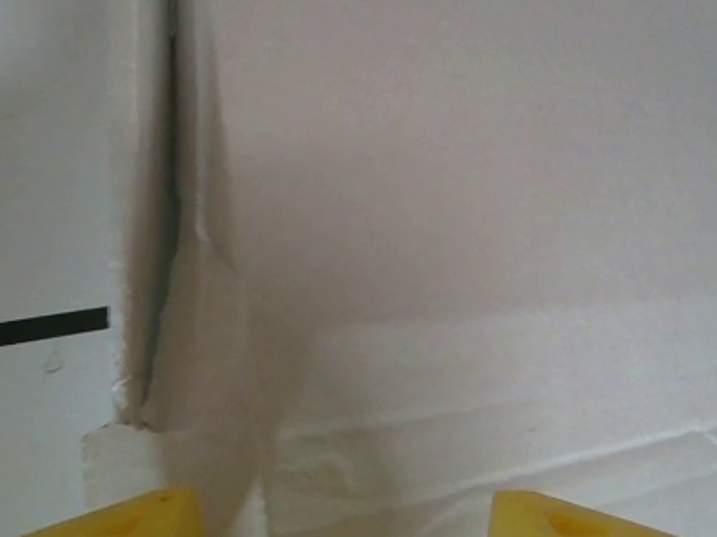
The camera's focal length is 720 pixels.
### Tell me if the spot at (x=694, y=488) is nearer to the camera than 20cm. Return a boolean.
true

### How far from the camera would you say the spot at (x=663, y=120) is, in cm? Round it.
18cm

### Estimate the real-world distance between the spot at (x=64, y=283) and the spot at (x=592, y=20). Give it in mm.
140mm

